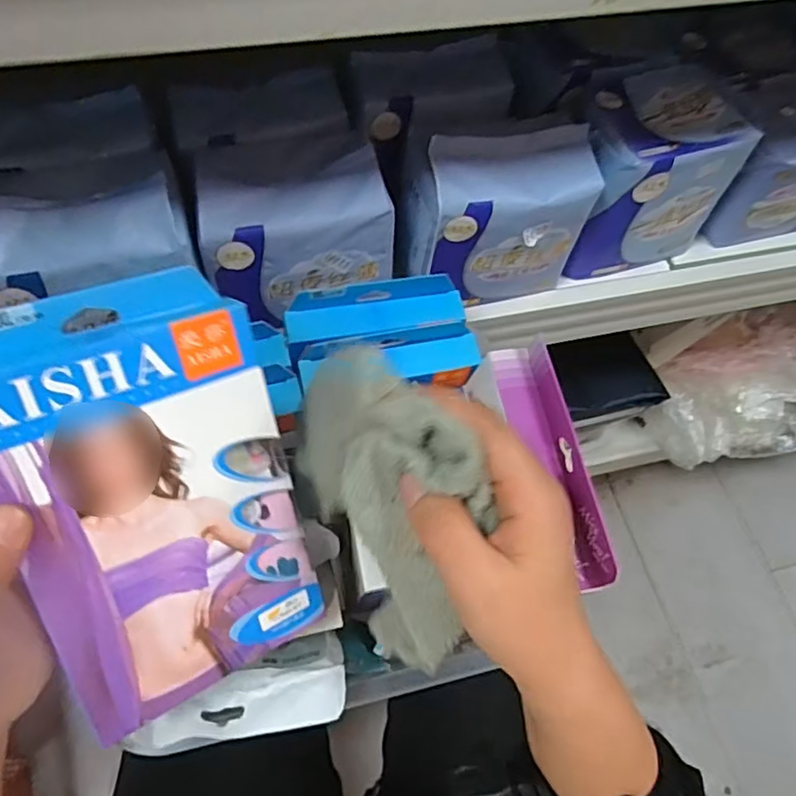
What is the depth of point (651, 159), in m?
0.450
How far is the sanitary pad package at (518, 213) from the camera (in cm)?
45.7
